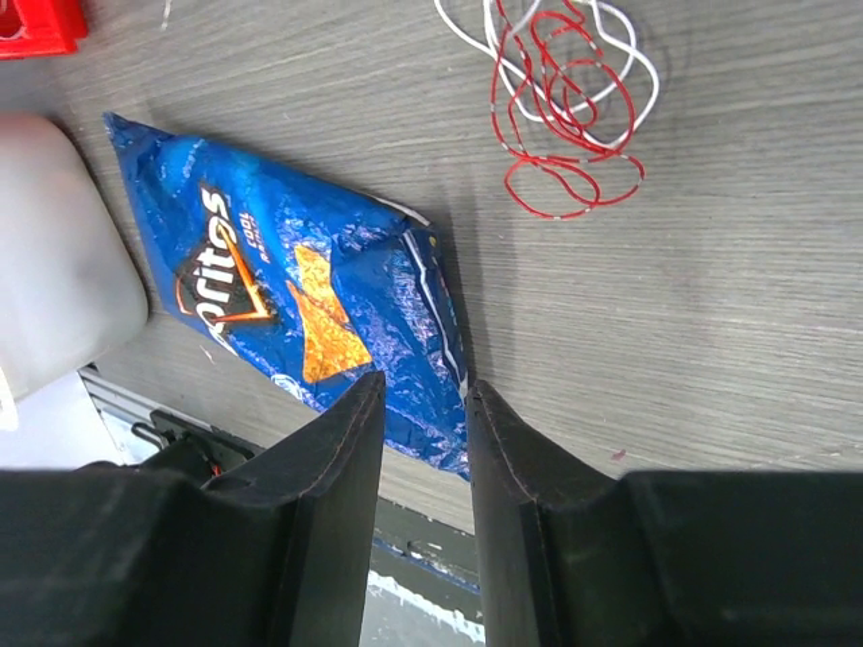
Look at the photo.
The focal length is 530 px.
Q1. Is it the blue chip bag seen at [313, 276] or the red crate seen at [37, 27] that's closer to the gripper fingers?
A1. Of the red crate and the blue chip bag, the fingertips are closer to the blue chip bag.

